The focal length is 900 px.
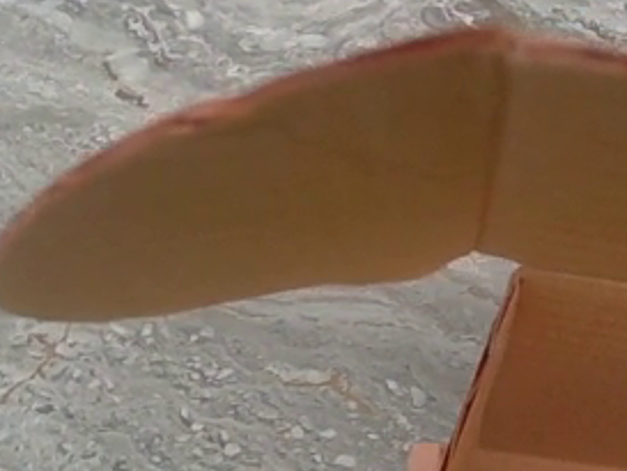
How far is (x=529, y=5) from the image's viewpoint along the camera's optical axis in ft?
1.078

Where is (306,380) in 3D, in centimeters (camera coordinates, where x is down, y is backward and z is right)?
(3.4, -21.2, -0.1)

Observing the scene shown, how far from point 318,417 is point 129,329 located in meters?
0.050

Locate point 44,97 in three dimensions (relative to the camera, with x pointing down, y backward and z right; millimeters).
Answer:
(-41, -276, -79)

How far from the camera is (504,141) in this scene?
0.197 ft

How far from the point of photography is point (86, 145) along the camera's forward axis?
26.3cm

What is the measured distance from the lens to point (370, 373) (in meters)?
0.214

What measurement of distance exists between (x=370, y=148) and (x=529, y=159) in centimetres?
1.1

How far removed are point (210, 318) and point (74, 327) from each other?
0.032 m

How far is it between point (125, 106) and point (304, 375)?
0.108m

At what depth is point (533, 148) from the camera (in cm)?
6.0

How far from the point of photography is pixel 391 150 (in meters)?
0.062

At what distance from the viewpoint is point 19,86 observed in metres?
0.279

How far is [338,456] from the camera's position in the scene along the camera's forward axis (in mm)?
199

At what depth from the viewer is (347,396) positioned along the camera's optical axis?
209 millimetres

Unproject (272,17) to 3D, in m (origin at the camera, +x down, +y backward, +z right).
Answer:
(-0.075, -0.311, -0.013)
